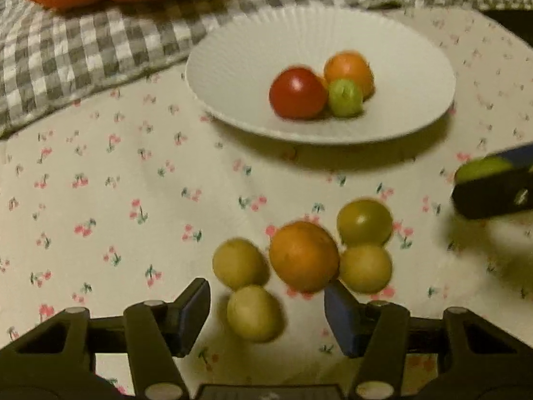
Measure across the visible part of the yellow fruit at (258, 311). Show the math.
Real span: about 2.6 cm
Endpoints: (236, 334), (274, 296)
Span in pixels = sqrt((274 - 236)^2 + (334 - 296)^2) = 54 px
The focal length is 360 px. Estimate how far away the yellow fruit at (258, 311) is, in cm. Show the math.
Depth = focal length * real span / span in pixels = 360 * 2.6 / 54 = 17.3 cm
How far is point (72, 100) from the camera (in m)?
0.301
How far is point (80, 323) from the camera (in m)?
0.082
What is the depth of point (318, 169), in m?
0.240
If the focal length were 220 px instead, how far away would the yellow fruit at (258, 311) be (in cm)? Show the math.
Depth = focal length * real span / span in pixels = 220 * 2.6 / 54 = 10.6 cm
